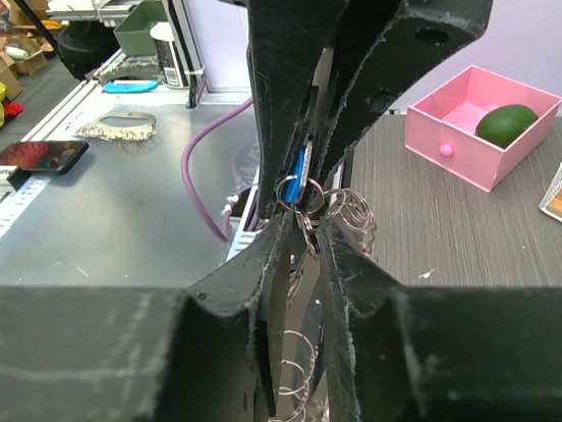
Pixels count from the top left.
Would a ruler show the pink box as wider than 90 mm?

Yes

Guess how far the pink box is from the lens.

About 542 mm

